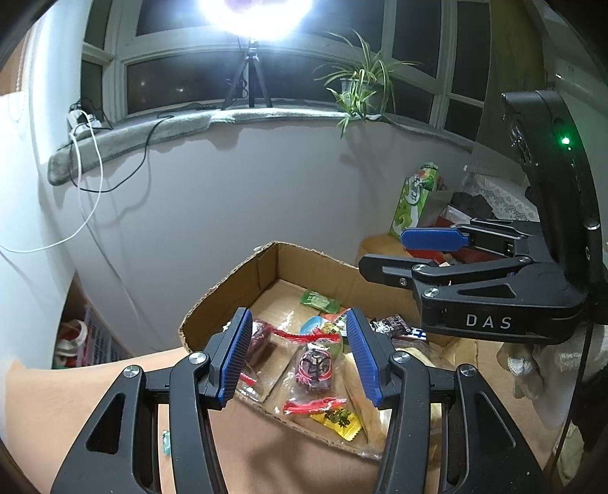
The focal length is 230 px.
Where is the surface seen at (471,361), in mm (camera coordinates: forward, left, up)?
(164, -168, -107)

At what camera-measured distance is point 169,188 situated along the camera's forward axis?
46.6 cm

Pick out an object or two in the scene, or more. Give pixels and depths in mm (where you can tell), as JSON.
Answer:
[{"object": "yellow packet", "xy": [338, 420], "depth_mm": 165}, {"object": "open cardboard box", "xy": [266, 266], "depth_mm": 282}, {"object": "brown table", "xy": [266, 456]}, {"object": "green packet", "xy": [318, 301], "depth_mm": 279}]

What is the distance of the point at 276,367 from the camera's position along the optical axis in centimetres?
21.2

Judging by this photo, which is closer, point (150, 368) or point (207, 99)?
point (150, 368)

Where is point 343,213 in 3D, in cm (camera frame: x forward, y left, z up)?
(73.8, -14.1, 12.6)

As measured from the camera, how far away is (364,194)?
0.732 metres

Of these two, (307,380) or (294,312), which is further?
(294,312)

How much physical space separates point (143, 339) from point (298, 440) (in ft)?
2.614

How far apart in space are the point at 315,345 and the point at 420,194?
0.717m

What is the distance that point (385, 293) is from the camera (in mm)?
246

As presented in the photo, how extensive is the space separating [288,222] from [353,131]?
0.322m

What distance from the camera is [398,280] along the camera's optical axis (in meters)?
0.122

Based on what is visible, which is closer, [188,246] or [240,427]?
[240,427]

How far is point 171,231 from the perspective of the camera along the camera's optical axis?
0.526 metres

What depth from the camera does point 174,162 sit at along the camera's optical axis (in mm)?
438

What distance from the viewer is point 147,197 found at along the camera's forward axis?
0.450 metres

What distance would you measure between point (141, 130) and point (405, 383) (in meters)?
0.556
